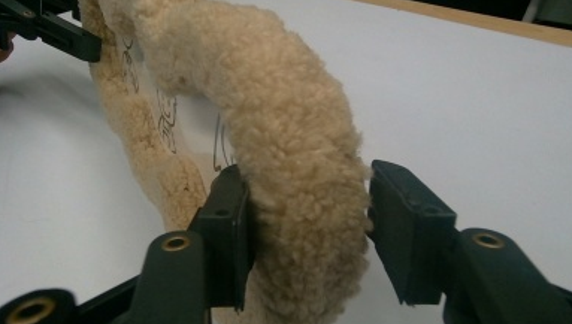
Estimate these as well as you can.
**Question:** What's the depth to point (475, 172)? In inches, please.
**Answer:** Point (475, 172) sits about 9 in away.

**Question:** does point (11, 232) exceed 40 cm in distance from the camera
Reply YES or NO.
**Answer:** NO

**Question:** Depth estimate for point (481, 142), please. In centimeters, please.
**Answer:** About 24 cm.

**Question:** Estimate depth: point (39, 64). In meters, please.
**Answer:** Close to 0.35 m.

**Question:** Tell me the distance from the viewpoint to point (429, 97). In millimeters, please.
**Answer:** About 281 mm.

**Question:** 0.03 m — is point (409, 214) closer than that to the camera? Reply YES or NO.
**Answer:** NO

